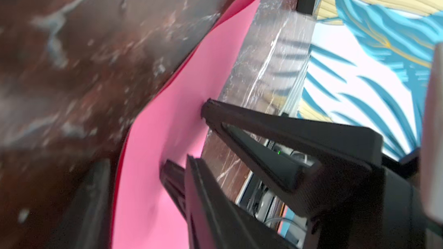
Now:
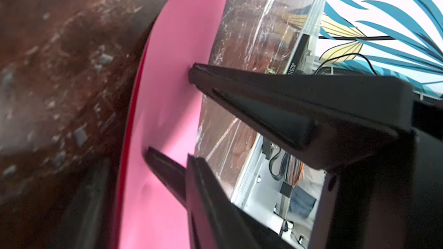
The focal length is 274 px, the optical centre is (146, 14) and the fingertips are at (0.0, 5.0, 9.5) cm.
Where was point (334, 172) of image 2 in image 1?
[317, 218]
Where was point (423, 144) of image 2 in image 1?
[390, 179]
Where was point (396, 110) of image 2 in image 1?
[370, 150]
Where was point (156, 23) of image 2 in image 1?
[192, 53]
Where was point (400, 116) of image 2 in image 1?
[374, 155]
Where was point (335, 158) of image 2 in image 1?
[319, 201]
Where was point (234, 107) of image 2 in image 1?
[237, 144]
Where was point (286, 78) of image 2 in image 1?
[283, 119]
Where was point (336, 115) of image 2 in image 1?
[325, 150]
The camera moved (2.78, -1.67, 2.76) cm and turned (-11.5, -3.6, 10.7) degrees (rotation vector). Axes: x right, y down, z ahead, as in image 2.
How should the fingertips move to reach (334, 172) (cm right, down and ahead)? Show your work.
In image 1: (317, 218)
Lens distortion: small
With the camera's turn undone = (317, 218) rotated by (11.5, 3.6, -10.7) degrees = (350, 117)
Disparity in y = 117 - 172 = -55 px
Pixels from centre = 117 - 14 = 103 px
Depth = (focal length · move down - pixels from centre · move ahead) / disparity = (274 · (-1.67) - 103 · 2.76) / (-55) = (-457.58 - 284.28) / (-55) = -741.86 / (-55) = 13.5 cm
Right of the camera ≈ 9.3 cm
Down from the camera ≈ 7.3 cm
Offset = (right, down, depth) - fingertips = (9.3, 7.3, 13.5) - (0.0, 5.0, 9.5) = (9.3, 2.3, 4.0) cm
Between the fingers? no
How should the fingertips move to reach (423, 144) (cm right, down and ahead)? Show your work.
In image 1: (390, 179)
Lens distortion: small
With the camera's turn undone = (390, 179) rotated by (11.5, 3.6, -10.7) degrees = (423, 72)
Disparity in y = 72 - 144 = -72 px
Pixels from centre = 72 - 14 = 58 px
Depth = (focal length · move down - pixels from centre · move ahead) / disparity = (274 · (-1.67) - 58 · 2.76) / (-72) = (-457.58 - 160.08) / (-72) = -617.66 / (-72) = 8.6 cm
Right of the camera ≈ 8.7 cm
Down from the camera ≈ 3.8 cm
Offset = (right, down, depth) - fingertips = (8.7, 3.8, 8.6) - (0.0, 5.0, 9.5) = (8.7, -1.2, -0.9) cm
Between the fingers? no
